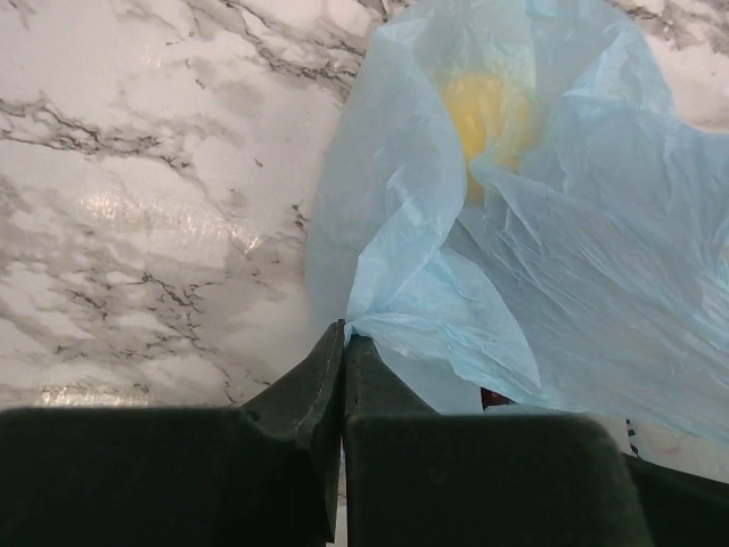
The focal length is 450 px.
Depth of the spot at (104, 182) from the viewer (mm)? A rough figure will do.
235 millimetres
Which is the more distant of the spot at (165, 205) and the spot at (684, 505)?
The spot at (165, 205)
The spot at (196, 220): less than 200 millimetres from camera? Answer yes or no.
No
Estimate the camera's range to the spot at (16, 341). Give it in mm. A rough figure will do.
221 millimetres
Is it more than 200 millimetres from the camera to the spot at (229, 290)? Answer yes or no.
Yes
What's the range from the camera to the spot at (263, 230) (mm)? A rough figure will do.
263 millimetres
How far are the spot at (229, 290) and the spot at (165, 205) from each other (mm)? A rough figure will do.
58 millimetres
